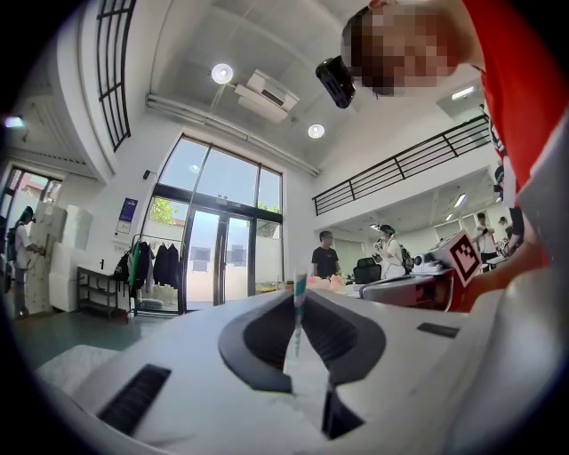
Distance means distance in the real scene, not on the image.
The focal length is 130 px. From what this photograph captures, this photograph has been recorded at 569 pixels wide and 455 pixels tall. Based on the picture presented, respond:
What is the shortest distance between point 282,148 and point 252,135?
114.9 centimetres

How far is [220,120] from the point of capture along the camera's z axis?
9.834 ft

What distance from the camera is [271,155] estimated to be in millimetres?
4530

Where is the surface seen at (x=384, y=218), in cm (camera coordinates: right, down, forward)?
(359.6, -29.8, 445.8)

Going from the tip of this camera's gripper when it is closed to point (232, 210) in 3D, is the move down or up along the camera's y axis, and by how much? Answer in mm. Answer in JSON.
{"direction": "up", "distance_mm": 499}

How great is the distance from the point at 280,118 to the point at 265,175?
6.421 feet

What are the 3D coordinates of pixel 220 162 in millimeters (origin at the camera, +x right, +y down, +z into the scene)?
(-2114, -1991, 3696)

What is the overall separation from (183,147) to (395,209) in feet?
22.237

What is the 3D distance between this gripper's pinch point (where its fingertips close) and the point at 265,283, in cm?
384.3

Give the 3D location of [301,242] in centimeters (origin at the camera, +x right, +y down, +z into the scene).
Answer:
(42.9, 53.9, 445.6)

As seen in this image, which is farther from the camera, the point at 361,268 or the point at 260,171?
the point at 260,171

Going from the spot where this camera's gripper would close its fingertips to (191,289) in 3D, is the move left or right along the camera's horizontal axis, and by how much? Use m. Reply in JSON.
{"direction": "left", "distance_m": 2.239}

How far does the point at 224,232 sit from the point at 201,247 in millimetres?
708

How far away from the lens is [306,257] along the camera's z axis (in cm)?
440.2

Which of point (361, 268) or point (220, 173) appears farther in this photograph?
point (220, 173)

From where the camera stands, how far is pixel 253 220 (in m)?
3.860

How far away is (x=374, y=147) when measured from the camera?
3.575 metres

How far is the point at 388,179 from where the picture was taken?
321.4cm

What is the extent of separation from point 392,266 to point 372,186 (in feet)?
9.197

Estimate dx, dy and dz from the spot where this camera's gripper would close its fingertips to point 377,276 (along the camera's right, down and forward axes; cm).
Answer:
(161.7, 88.4, 202.5)

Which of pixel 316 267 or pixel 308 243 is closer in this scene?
pixel 316 267

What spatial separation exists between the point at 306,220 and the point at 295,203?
752mm

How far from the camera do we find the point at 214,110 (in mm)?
3023

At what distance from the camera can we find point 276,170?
4.848 m

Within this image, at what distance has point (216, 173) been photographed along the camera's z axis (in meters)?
3.533
